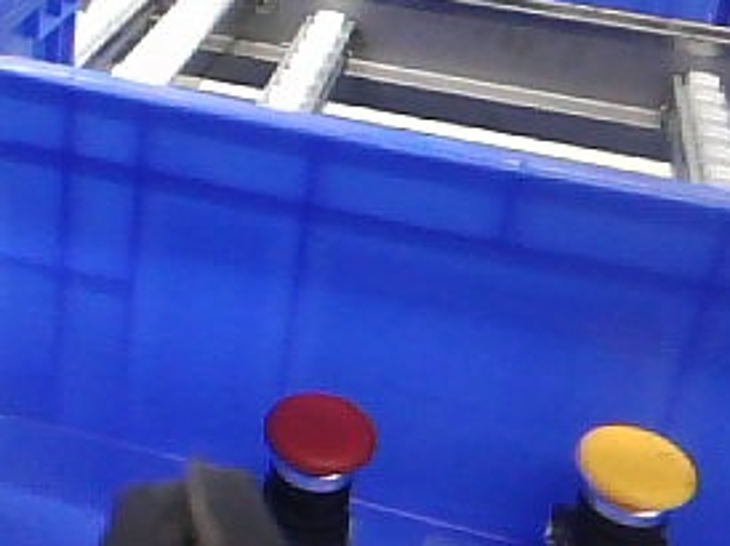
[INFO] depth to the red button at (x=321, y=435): 430 mm
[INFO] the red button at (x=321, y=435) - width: 37 mm
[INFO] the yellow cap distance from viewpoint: 423 mm
